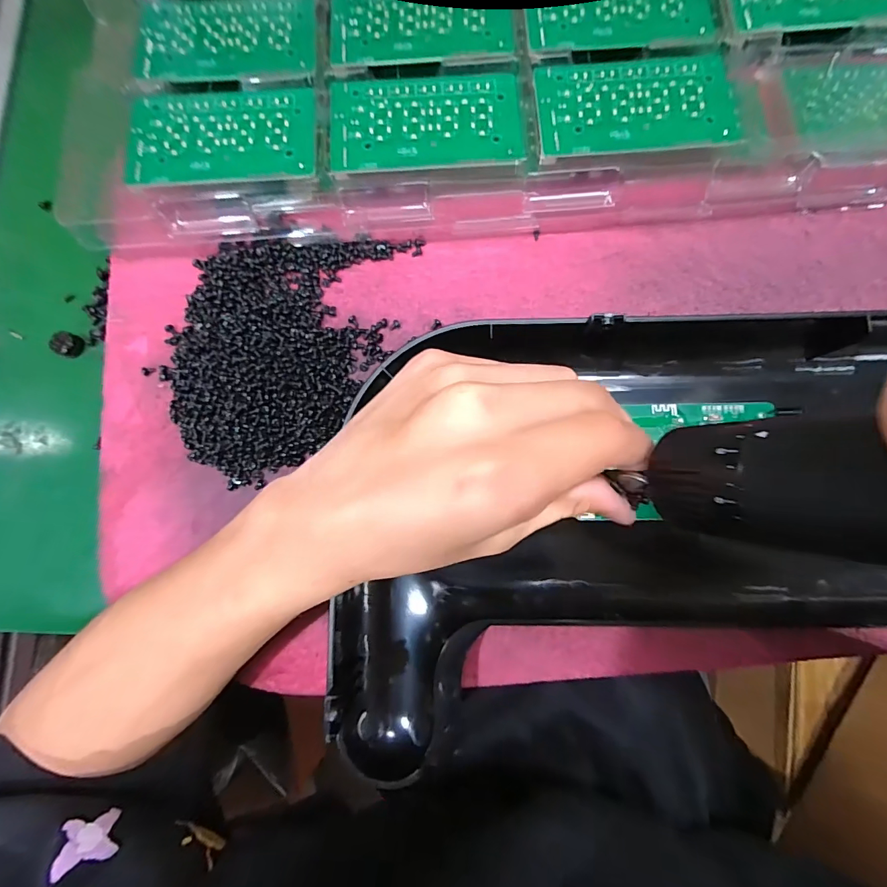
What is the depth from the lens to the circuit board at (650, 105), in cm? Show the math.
Edges: (537, 113), (736, 98)
Physical size across the line of sight ≈ 11.1 cm
Size in pixels = √((736 - 537)² + (113 - 98)²) = 200 px
Focal length ≈ 440 px
Depth = focal length × physical size / size in pixels = 440 × 11.1 / 200 = 24.4 cm
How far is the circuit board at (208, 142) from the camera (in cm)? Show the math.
Edges: (128, 142), (315, 132)
Physical size across the line of sight ≈ 10.6 cm
Size in pixels = √((315 - 128)² + (142 - 132)²) = 187 px
Depth = focal length × physical size / size in pixels = 440 × 10.6 / 187 = 24.9 cm
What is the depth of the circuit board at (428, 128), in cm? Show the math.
Edges: (330, 129), (522, 118)
Physical size across the line of sight ≈ 10.9 cm
Size in pixels = √((522 - 330)² + (129 - 118)²) = 192 px
Depth = focal length × physical size / size in pixels = 440 × 10.9 / 192 = 25.0 cm
